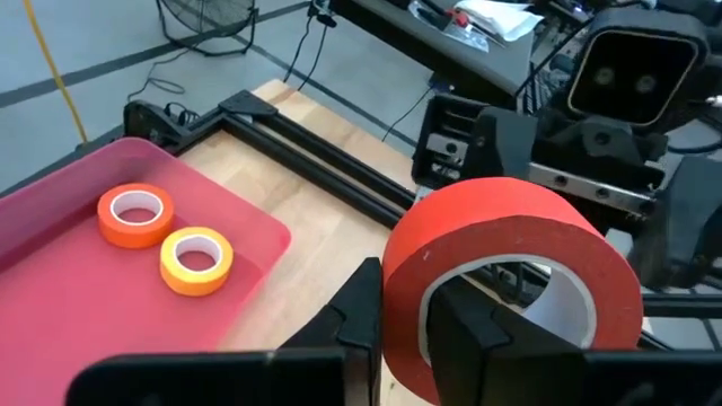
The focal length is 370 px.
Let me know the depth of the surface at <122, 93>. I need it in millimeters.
1675 mm
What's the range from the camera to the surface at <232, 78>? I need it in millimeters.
2080 mm
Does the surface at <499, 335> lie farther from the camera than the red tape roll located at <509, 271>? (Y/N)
N
